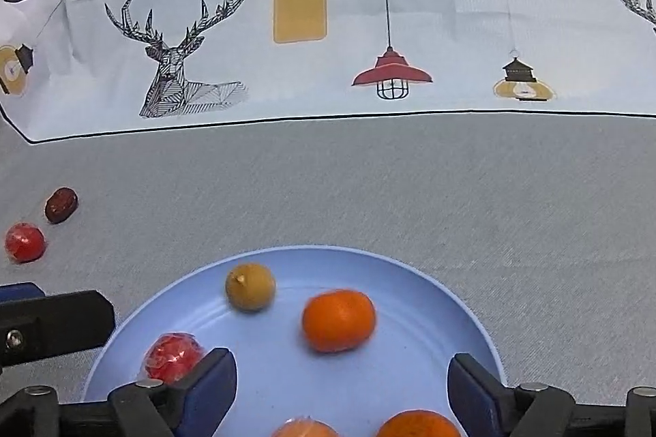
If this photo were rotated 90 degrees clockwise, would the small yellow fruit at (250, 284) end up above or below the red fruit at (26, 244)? below
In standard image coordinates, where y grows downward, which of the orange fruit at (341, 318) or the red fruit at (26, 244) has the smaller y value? the red fruit
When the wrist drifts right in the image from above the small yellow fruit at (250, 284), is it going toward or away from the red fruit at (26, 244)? away from
